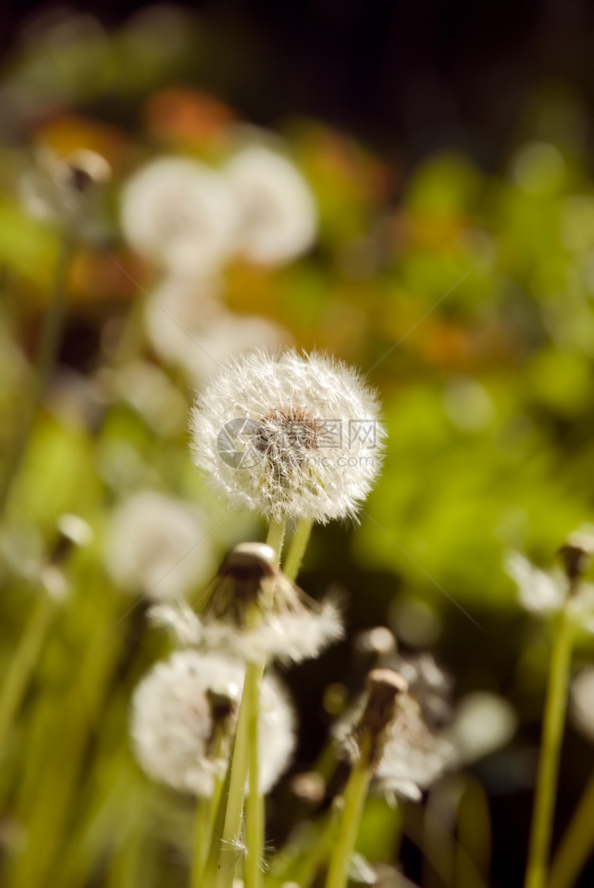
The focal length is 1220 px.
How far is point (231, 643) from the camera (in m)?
0.257
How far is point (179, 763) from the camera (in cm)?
33.8
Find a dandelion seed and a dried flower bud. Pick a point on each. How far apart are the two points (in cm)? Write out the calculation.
Dandelion seed: pixel (289, 436), depth ≈ 29.0 cm
Dried flower bud: pixel (247, 582), depth ≈ 25.4 cm
Gap across the image ≈ 3.2 cm
Depth gap = 29.0 − 25.4 = 3.6 cm
Distance = √(gap across the image² + depth gap²) = √(3.2² + 3.6²) = 4.8 cm
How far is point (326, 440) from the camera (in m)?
0.293
